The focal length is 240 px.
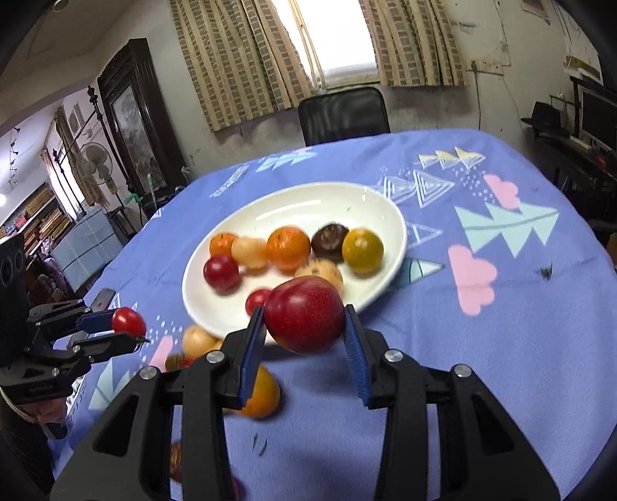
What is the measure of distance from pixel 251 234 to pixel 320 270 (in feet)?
0.575

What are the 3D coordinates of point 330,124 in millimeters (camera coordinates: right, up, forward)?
(123, 621, 1033)

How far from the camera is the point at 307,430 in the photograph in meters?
0.130

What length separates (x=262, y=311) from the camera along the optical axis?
114mm

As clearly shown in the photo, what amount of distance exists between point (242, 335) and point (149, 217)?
2041mm

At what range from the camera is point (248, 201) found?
1.484 ft

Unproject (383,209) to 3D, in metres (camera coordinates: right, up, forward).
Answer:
(0.090, 0.050, 0.262)

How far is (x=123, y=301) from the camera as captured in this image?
0.308 m

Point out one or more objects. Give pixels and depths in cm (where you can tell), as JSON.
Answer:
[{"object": "white plate", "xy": [388, 215], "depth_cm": 25.0}, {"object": "red apple", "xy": [305, 320], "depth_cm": 10.2}, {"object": "blue tablecloth", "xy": [501, 347]}, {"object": "yellow-green citrus", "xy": [362, 251], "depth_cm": 20.0}]

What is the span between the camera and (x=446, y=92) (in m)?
0.901

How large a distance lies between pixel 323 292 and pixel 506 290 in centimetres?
17.9

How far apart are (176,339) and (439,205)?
366mm

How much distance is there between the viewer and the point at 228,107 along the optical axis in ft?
3.873

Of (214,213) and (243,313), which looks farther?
(214,213)

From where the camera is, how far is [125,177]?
1521 mm

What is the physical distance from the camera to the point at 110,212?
2.118 metres

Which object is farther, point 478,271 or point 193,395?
point 478,271

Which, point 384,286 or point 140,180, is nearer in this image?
point 384,286
